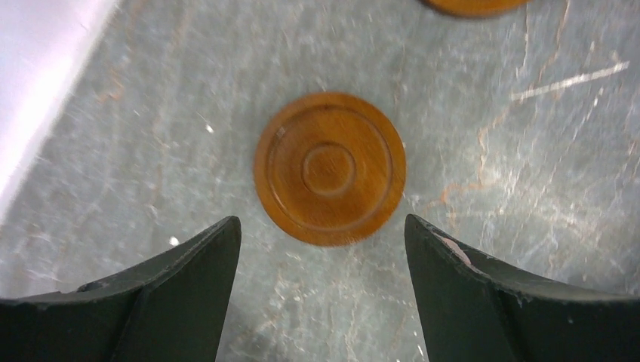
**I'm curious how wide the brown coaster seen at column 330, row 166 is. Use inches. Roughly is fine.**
4

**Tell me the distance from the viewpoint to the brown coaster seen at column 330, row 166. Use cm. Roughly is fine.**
23

